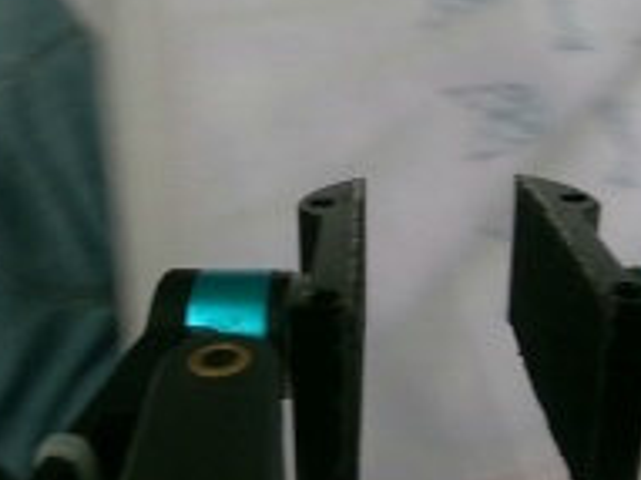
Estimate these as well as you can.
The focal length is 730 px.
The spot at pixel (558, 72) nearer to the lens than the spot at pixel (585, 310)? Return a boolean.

False

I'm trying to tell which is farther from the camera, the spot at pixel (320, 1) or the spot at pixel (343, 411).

The spot at pixel (320, 1).

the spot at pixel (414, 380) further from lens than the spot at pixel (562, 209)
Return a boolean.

True

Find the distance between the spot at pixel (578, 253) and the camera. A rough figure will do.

82 mm.

